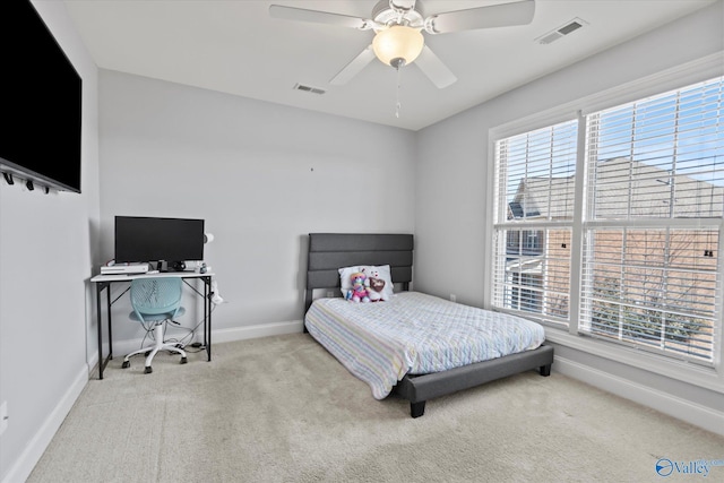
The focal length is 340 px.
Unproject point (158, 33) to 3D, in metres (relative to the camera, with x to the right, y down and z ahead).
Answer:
(-1.50, -1.54, 2.51)

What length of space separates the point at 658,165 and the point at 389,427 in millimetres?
2579

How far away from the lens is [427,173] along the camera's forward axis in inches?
182

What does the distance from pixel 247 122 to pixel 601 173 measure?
135 inches

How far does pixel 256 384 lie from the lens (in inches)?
106

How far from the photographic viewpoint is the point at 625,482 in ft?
5.53

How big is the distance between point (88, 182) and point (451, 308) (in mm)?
3487

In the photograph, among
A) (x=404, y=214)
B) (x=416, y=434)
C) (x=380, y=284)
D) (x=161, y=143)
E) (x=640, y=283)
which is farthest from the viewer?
(x=404, y=214)

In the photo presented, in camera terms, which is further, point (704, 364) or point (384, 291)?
point (384, 291)

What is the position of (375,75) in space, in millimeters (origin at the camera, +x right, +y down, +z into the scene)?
(118, -1512, 3080)

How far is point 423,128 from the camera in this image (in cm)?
466

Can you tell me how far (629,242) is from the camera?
2564mm

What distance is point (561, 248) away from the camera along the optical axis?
303cm

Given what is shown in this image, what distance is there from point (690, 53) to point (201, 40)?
340 cm

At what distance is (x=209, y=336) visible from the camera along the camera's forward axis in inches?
119

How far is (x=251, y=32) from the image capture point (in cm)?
246

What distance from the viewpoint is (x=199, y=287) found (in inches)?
139

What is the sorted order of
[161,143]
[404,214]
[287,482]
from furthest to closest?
[404,214]
[161,143]
[287,482]

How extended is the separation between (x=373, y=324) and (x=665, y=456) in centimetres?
197

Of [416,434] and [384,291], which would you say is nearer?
[416,434]

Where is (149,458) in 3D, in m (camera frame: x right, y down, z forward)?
(-1.12, 1.14, 1.79)

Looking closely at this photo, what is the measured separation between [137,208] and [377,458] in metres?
3.07

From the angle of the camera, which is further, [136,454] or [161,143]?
[161,143]
